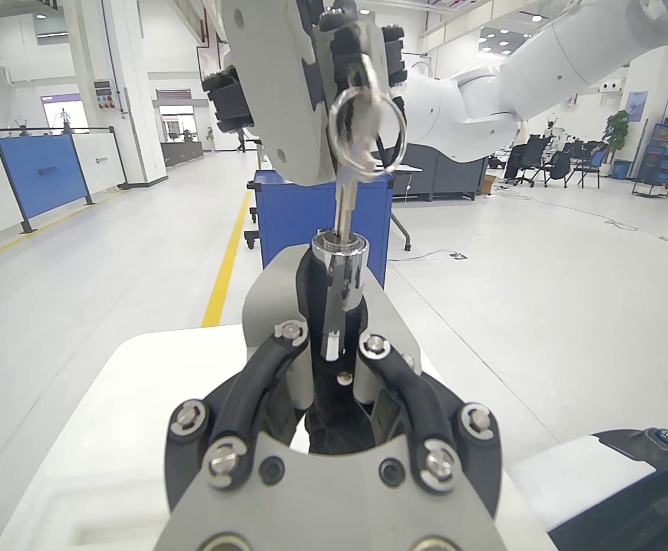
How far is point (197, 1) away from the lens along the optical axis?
586.2 centimetres

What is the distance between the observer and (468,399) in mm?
1177

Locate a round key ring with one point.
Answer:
(367, 133)

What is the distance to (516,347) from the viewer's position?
1.466 metres

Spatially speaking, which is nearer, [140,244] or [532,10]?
[140,244]

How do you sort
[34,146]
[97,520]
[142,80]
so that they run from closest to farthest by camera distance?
[97,520], [34,146], [142,80]

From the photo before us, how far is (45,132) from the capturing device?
3580 mm

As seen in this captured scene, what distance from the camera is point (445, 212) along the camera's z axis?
3.707 meters

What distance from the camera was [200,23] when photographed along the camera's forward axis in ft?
20.365

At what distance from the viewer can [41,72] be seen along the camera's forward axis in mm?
4624

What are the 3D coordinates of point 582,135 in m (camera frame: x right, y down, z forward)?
(5.308, -2.981, 5.672)

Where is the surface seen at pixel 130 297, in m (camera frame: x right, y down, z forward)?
(-1.351, 0.143, 1.835)

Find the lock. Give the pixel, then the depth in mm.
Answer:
(339, 266), 105 mm

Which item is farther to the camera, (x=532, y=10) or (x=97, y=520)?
(x=532, y=10)

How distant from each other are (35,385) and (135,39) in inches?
238.15

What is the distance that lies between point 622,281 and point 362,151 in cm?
301.3

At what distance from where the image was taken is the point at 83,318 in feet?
5.275

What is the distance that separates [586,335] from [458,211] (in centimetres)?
250.8

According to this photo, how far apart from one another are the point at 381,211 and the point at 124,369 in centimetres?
111.8
